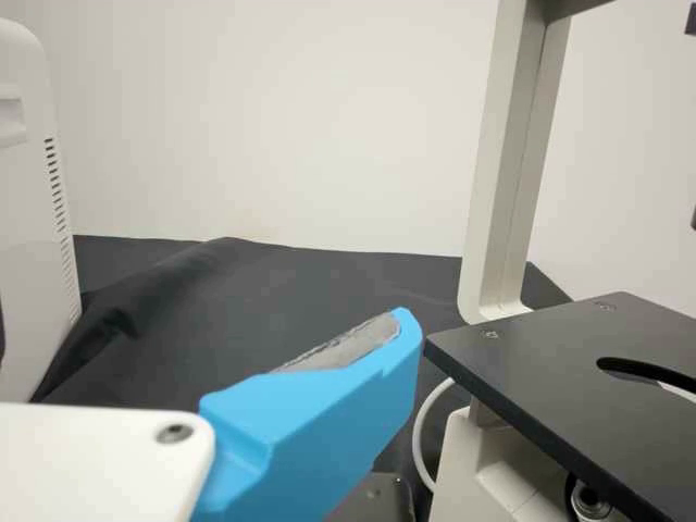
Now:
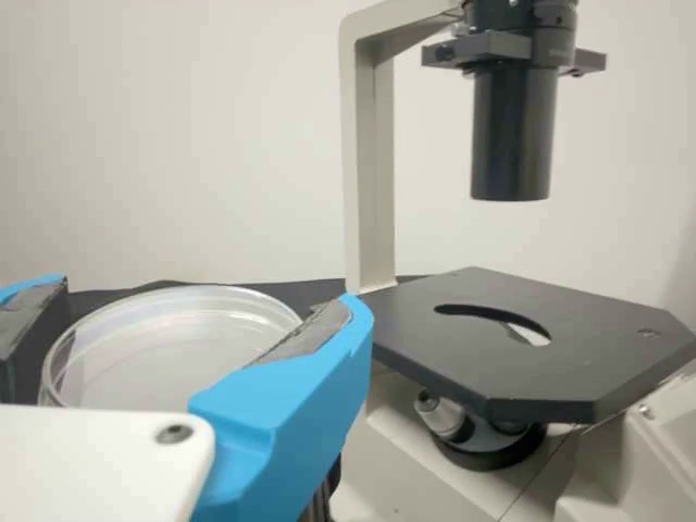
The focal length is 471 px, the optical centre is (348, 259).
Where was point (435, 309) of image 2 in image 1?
[598, 362]
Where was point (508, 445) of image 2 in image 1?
out of view
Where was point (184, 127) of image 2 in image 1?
[265, 76]
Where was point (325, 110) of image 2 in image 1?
[419, 66]
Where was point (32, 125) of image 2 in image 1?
[113, 63]
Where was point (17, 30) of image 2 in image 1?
out of view
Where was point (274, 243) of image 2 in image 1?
[346, 209]
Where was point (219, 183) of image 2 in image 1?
[295, 139]
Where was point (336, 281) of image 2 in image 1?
[408, 256]
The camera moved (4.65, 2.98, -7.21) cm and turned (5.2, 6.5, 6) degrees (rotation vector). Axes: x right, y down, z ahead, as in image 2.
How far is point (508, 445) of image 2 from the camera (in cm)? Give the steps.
In image 1: out of view, so can't triangulate
Depth by eye ≈ 28.5 cm
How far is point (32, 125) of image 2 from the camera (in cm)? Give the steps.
In image 1: (113, 63)
Lens distortion: small
With the camera's turn undone = (113, 63) rotated by (-5.2, -6.5, -6) degrees = (33, 129)
Parallax in y = 129 - 125 = 4 px, too small to triangulate
Depth by eye ≈ 107.6 cm
